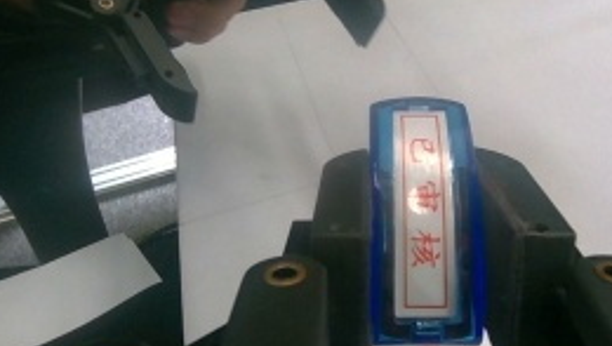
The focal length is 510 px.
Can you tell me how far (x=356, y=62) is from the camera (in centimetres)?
42.5

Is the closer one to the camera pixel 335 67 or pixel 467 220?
pixel 467 220

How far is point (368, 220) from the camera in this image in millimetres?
80

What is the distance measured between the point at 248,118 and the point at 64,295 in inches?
6.65

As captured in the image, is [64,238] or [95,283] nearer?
[95,283]

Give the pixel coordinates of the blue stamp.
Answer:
(424, 224)

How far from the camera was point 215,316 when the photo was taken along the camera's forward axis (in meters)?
0.286

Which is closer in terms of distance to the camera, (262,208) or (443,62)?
(262,208)

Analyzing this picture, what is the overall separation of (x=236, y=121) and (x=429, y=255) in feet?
1.065

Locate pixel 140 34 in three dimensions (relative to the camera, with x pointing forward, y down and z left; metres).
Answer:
(0.197, -0.051, 0.060)

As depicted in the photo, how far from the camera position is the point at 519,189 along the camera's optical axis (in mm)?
84

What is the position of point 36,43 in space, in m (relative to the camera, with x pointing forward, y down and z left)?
(0.350, -0.083, 0.171)

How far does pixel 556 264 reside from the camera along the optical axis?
71 mm

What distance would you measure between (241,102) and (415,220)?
13.37 inches

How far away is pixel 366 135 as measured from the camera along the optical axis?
1.186ft

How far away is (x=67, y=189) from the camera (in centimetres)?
46.7

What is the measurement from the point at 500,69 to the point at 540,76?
0.031 m

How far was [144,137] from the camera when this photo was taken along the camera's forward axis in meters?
1.606
